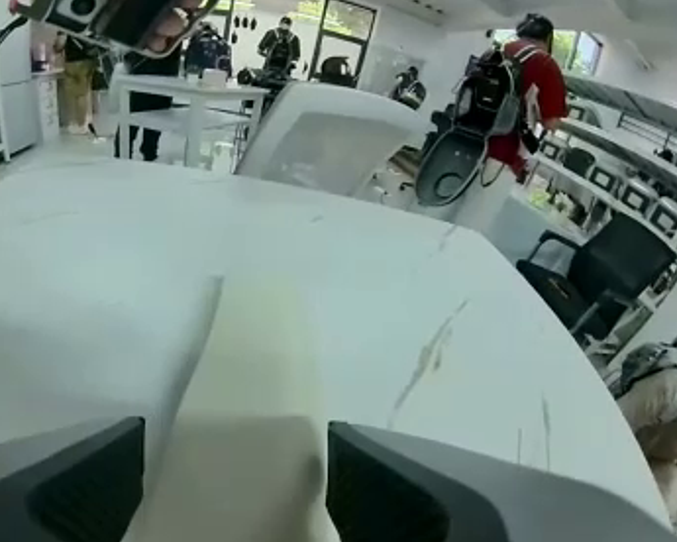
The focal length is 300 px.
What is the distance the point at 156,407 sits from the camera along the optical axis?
117 millimetres

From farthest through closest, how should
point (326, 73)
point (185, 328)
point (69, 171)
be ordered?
point (326, 73) > point (69, 171) > point (185, 328)

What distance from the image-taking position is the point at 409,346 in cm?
23.3

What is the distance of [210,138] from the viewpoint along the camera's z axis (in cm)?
321.4

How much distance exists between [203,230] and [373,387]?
0.194 metres

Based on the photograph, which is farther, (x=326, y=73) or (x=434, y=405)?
(x=326, y=73)

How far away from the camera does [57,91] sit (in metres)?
2.066

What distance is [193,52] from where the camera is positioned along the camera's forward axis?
4.542 ft

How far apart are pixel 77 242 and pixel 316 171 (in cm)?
46.6

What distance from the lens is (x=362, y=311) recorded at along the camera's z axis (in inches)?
9.62

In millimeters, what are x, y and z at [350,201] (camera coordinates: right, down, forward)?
(19, -98, 428)

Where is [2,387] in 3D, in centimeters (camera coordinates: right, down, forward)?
(-16.0, 6.2, 7.7)

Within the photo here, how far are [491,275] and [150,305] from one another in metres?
0.409

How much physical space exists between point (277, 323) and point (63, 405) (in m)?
0.137

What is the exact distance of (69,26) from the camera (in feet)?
0.382

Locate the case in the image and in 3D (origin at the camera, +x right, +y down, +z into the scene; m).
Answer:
[240, 379], at (-0.050, 0.059, 0.146)

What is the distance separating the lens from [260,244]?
10.42 inches

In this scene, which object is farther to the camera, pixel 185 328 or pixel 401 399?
pixel 401 399
